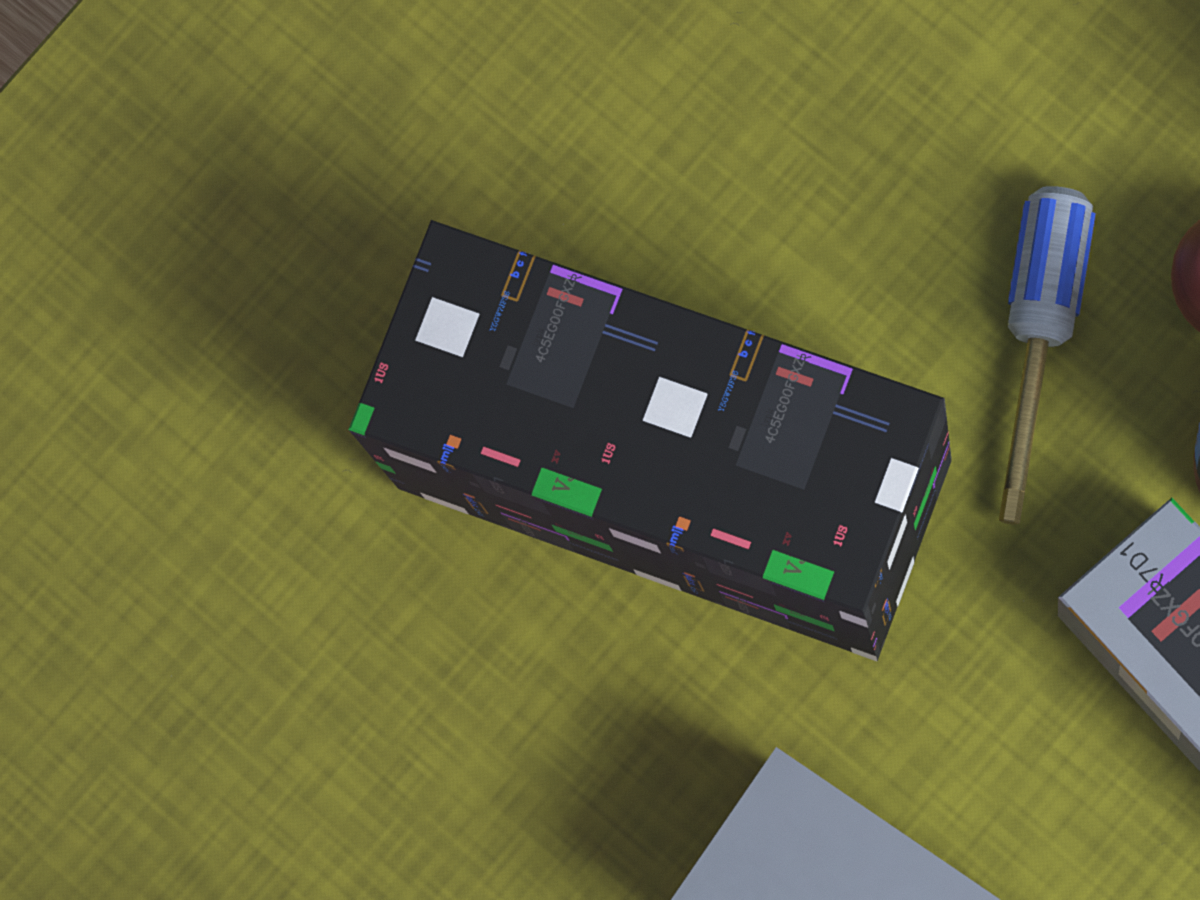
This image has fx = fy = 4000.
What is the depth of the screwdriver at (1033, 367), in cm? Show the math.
Actual span ≈ 10.5 cm
Opposite edges: (1009, 523), (1063, 187)
Apparent span = √((1063 - 1009)² + (523 - 187)²) = 340 px
Depth = focal length · actual span / apparent span = 4000 · 10.5 / 340 = 123.5 cm
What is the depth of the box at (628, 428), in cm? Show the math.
Actual span ≈ 17.4 cm
Opposite edges: (383, 340), (923, 534)
Apparent span = √((923 - 383)² + (534 - 340)²) = 574 px
Depth = focal length · actual span / apparent span = 4000 · 17.4 / 574 = 121.3 cm
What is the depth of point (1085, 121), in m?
1.254
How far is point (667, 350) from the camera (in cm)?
115.6
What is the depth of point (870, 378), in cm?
114.8
